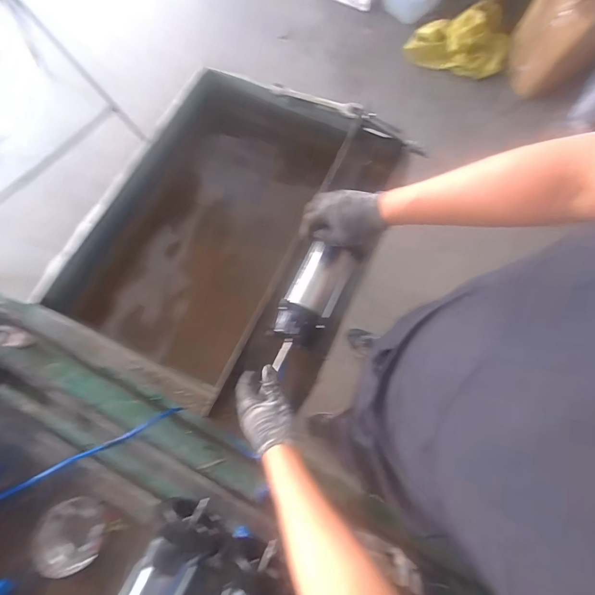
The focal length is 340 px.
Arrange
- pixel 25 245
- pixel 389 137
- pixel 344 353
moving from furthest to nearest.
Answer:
1. pixel 25 245
2. pixel 344 353
3. pixel 389 137

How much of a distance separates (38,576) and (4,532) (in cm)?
9.8

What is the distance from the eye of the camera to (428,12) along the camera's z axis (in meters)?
1.79

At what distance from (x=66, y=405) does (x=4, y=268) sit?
1335 millimetres

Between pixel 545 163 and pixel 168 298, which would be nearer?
pixel 545 163

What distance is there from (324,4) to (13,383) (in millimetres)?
2342

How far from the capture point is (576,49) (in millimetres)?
1484

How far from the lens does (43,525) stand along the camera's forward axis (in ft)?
1.91

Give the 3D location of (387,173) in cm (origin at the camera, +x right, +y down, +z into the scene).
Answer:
(23.3, -32.2, 89.3)

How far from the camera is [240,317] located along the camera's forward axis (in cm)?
83.8

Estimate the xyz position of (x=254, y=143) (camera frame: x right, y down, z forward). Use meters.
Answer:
(-0.123, -0.435, 0.977)

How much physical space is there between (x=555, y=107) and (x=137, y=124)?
6.528 feet

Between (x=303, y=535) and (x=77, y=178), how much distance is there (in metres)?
1.92

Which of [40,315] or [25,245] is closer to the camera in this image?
[40,315]

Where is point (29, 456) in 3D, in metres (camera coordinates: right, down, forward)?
(-0.470, 0.279, 0.604)

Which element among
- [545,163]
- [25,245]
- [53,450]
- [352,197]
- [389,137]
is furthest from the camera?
[25,245]

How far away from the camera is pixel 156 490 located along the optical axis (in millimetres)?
615

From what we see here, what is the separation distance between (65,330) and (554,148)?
32.58 inches

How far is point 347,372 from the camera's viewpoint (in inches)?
53.15

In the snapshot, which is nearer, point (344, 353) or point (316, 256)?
point (316, 256)

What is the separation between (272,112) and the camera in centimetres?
88.3

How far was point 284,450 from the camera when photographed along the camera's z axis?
0.48 m

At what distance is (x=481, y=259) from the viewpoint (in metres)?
1.30
